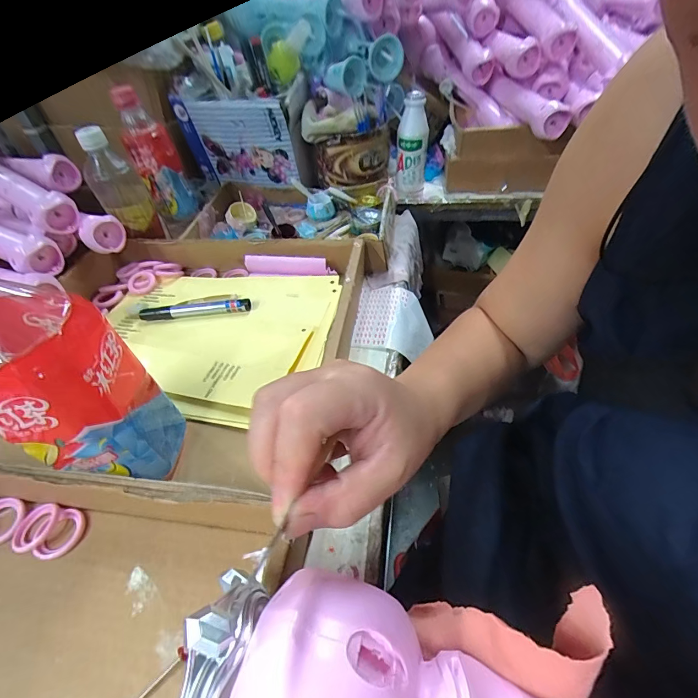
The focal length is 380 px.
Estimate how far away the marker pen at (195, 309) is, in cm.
46.7
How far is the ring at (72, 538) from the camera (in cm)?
29.8
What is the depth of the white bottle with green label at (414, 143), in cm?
62.9
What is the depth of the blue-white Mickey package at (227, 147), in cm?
57.9
